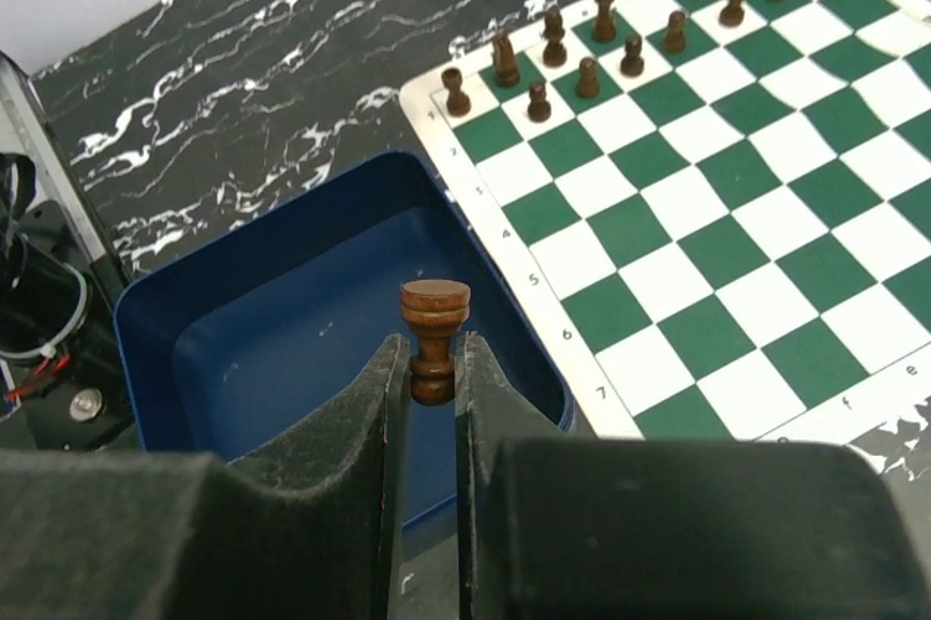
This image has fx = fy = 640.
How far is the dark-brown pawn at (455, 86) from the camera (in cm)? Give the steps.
Physical span ≈ 3.3 cm
Opposite edges: (452, 67), (460, 116)
Span in pixels = sqrt((460 - 452)^2 + (116 - 67)^2) = 50 px
Distance from the camera = focal length * physical span / span in pixels = 640 * 3.3 / 50 = 42.2 cm
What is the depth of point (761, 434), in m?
0.301
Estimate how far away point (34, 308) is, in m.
0.357
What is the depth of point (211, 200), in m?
0.434
